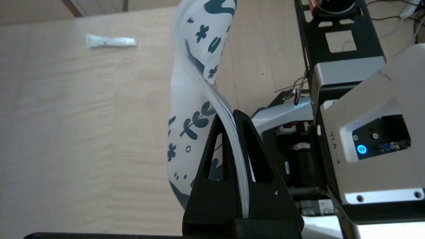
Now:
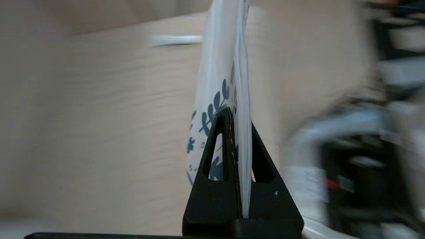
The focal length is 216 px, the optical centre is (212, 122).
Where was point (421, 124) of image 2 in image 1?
[341, 121]
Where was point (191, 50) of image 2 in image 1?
[131, 54]
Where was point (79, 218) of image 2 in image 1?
out of view
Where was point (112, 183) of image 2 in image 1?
[46, 206]
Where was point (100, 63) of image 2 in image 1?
[20, 66]
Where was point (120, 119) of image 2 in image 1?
[51, 133]
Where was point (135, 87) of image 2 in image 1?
[67, 95]
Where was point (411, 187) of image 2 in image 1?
[334, 173]
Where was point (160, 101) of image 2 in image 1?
[98, 111]
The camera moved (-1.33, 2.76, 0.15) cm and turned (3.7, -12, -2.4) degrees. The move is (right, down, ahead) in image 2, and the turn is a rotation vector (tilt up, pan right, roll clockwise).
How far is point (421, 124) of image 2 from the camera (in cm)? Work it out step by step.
In image 1: (341, 121)
Lens distortion: small
With the camera's turn undone = (341, 121) rotated by (-3.7, 12, 2.4) degrees = (412, 143)
Parallax in y = 143 - 124 = 19 px
Pixels from centre = 143 - 122 = 21 px
Depth = (focal length * move down - pixels from centre * move ahead) / parallax = (216 * 2.76 - 21 * 0.15) / 19 = (596.16 - 3.15) / 19 = 593.01 / 19 = 31.2 cm
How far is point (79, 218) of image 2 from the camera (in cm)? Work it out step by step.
In image 1: out of view, so can't triangulate
Estimated depth ~ 25.0 cm
